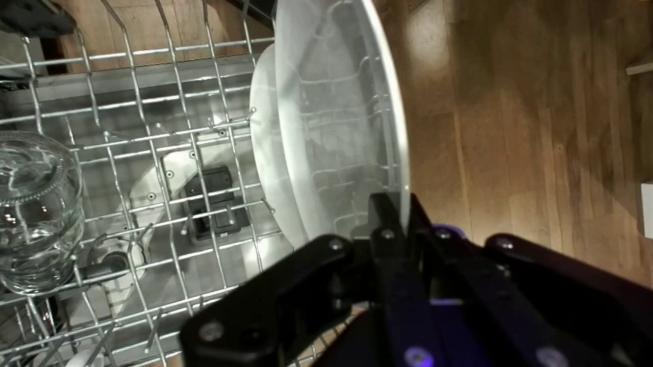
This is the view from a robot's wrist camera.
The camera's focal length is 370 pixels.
Measured in 3D, the distance from point x=97, y=309 to point x=381, y=233 is 40.9 cm.
Measured in 3D, the distance from point x=63, y=164 to point x=577, y=191 is 145.3 cm.
Measured in 3D, the distance from point x=82, y=215 to point x=229, y=254 is 15.9 cm.
